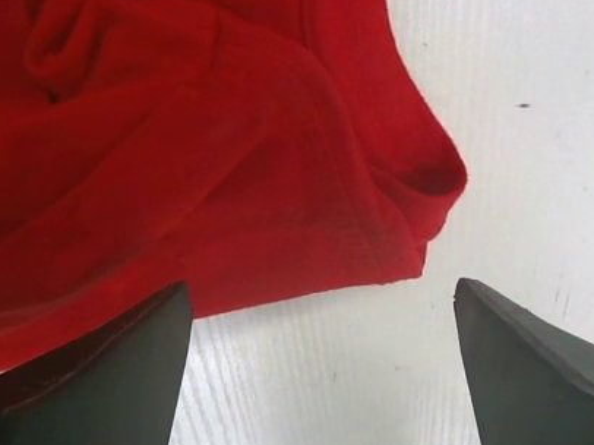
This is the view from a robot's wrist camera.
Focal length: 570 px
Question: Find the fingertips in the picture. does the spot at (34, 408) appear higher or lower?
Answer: Lower.

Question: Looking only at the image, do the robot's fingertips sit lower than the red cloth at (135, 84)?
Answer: Yes.

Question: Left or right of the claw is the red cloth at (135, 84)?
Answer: Left.

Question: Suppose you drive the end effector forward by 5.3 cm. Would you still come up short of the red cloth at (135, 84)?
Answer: No.

